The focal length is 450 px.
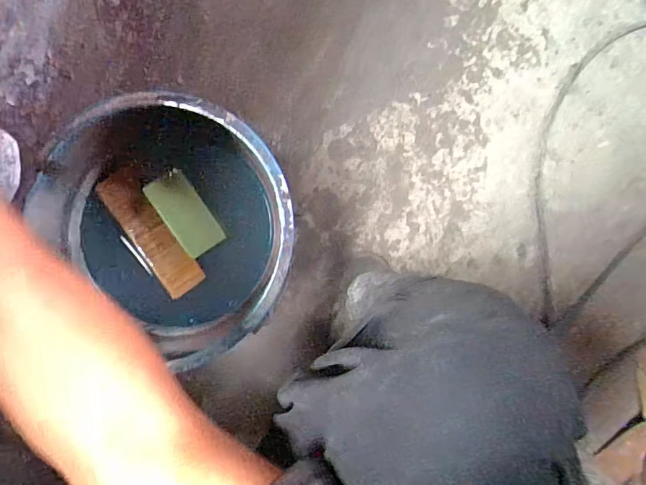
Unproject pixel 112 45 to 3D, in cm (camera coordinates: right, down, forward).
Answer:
(-30.2, -28.2, 64.4)

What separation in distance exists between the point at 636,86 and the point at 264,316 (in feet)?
1.899

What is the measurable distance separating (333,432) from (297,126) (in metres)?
0.507

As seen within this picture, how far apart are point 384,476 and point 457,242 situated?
52.3cm

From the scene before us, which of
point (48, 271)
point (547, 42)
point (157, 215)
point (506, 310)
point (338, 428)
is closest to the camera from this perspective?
point (338, 428)

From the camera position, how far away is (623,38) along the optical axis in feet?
1.981

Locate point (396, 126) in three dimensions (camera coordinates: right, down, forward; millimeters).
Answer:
(108, -170, 656)

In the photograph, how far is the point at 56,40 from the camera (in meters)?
0.639

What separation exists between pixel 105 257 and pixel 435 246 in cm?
45.2

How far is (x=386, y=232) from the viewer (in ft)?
2.219

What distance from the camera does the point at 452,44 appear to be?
2.097ft

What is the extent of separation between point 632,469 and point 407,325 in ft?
2.076

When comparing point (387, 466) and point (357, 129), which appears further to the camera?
point (357, 129)

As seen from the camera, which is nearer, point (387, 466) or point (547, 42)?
point (387, 466)

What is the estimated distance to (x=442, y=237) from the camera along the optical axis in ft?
2.230

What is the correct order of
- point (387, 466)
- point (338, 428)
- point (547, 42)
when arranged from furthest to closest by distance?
1. point (547, 42)
2. point (338, 428)
3. point (387, 466)

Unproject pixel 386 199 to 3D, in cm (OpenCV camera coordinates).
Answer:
(9.5, -6.4, 67.0)

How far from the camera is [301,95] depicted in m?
0.651

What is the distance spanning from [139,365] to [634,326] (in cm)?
70.0

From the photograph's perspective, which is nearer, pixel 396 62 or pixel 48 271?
pixel 48 271

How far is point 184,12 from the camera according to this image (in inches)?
25.16

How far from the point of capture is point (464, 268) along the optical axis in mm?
679

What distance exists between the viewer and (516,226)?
0.680 metres
